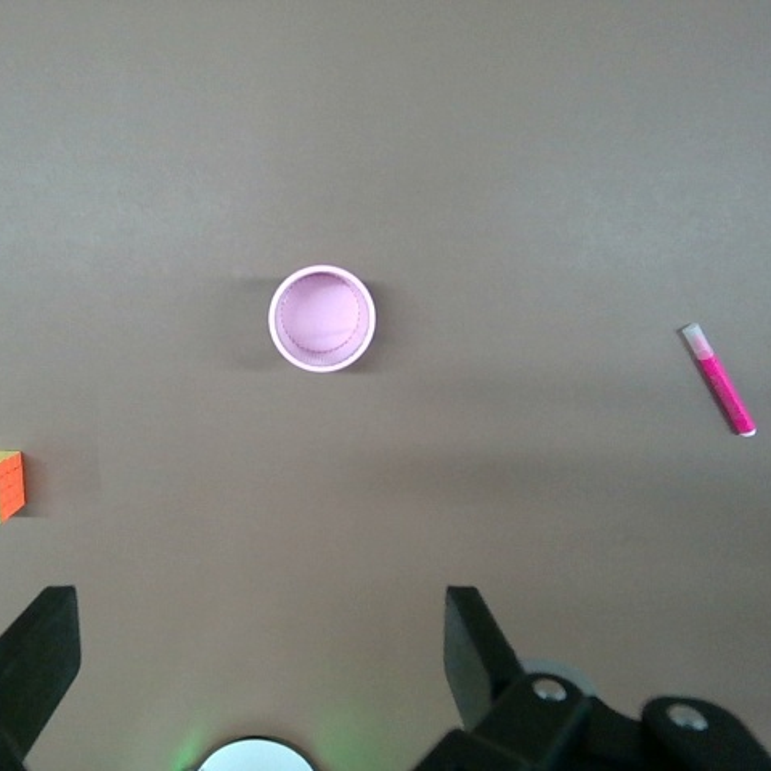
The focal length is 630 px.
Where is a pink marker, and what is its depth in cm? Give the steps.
Position in the image: (720, 381)
Endpoints: (689, 325), (748, 435)
Size in pixels = √((748 - 689)² + (435 - 325)²) = 125 px
Real size ≈ 13.2 cm
Distance = focal length · real size / size in pixels = 630 · 13.2 / 125 = 66.5 cm
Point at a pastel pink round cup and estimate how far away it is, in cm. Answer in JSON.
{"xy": [323, 309], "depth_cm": 61.6}
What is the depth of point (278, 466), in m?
0.65
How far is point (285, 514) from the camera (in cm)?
65.8
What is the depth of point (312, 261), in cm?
61.3
